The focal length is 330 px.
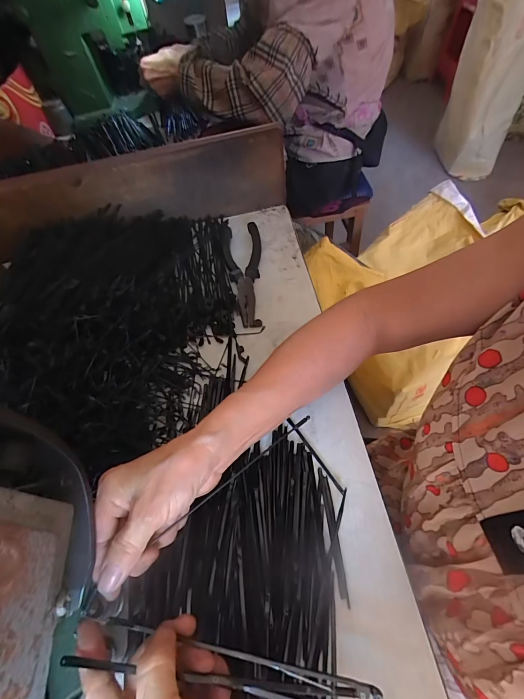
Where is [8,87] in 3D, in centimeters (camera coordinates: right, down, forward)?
(-50.9, -52.5, 67.1)

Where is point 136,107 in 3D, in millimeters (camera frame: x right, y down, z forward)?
(-314, -605, 836)

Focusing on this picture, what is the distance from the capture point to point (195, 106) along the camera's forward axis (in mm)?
714

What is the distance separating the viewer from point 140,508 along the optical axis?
0.225m

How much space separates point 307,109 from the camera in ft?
2.592

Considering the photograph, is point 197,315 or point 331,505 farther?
point 197,315

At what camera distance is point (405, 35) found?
1.909 m

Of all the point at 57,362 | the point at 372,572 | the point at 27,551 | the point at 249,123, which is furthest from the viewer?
the point at 249,123

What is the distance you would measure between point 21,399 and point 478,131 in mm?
1959

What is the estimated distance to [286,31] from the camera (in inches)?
23.35

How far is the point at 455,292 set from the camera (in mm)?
251

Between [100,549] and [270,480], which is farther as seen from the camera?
[270,480]

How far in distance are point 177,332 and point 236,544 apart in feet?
0.794

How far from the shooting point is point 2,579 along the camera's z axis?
0.130 meters

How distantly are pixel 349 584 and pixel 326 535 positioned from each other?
0.037 meters

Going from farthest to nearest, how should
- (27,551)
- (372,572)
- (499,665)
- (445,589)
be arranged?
1. (372,572)
2. (445,589)
3. (499,665)
4. (27,551)

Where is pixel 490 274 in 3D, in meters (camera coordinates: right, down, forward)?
(0.155, -0.051, 0.227)

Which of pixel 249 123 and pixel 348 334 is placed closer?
pixel 348 334

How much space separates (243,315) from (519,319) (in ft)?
0.947

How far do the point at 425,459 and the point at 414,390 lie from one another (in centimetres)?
65.1

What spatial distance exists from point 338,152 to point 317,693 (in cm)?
96.9

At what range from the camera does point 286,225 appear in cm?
51.6

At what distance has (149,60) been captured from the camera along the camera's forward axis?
2.331 feet
